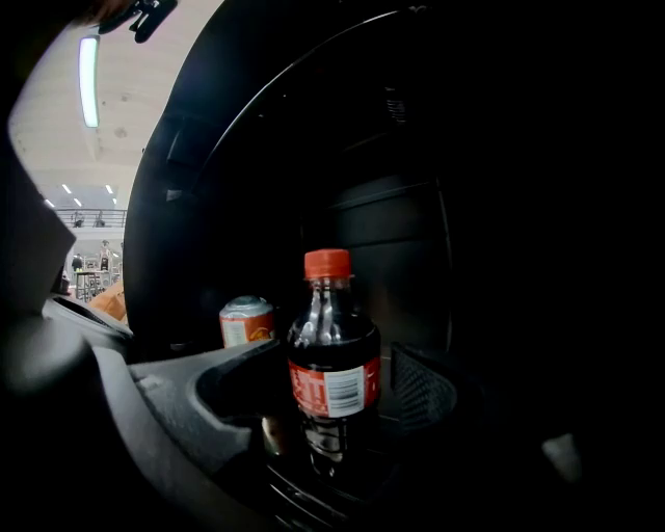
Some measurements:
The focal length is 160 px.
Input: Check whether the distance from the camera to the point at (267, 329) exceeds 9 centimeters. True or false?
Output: true
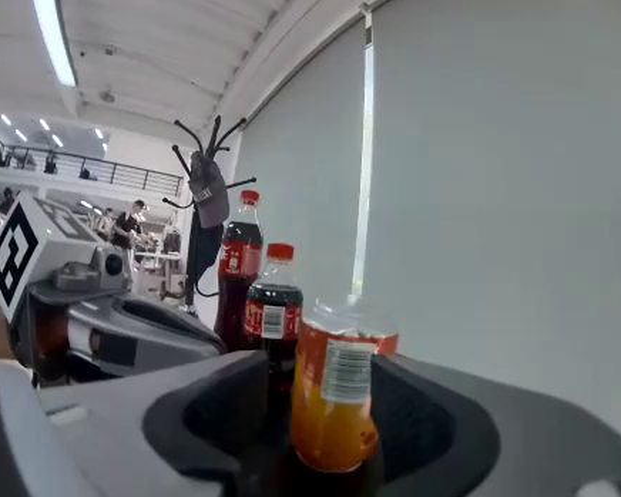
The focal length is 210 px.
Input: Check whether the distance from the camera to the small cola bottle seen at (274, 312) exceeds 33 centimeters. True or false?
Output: false
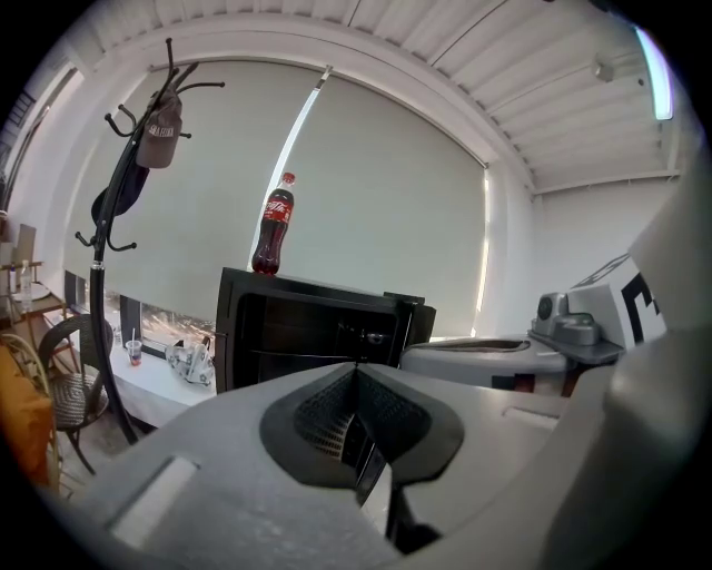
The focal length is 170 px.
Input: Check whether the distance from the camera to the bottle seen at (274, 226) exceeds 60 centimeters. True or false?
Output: false
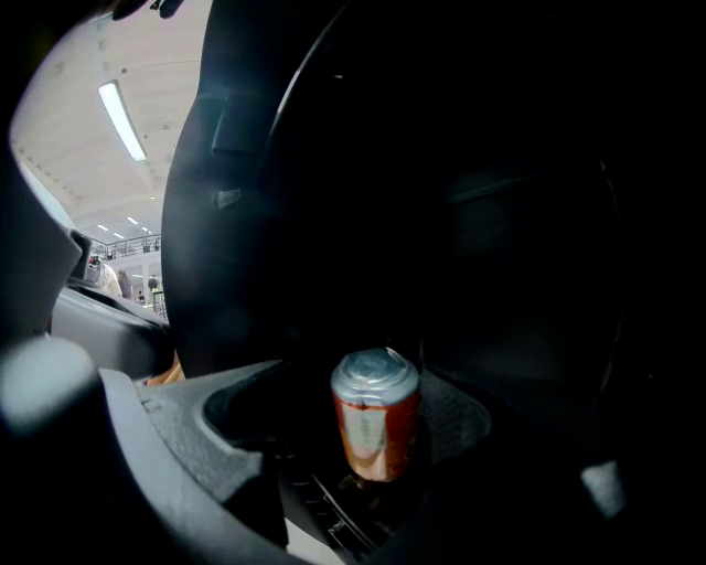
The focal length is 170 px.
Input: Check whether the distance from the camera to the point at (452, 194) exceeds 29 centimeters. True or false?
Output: false
